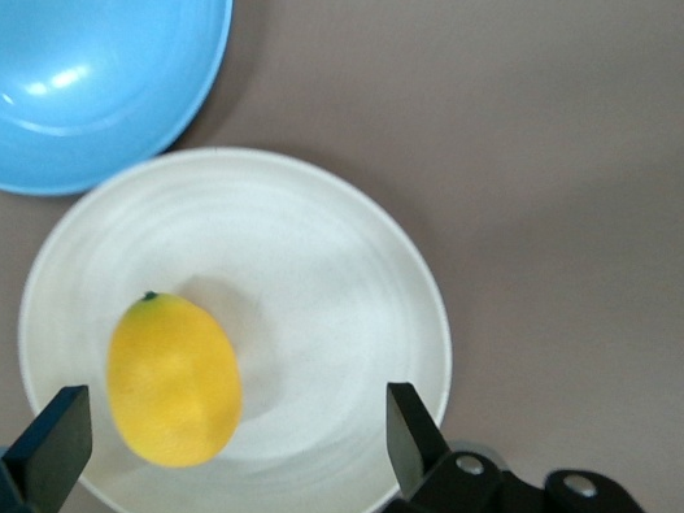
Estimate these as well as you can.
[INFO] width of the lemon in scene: 6.1 centimeters
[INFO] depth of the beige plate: 24.6 centimeters
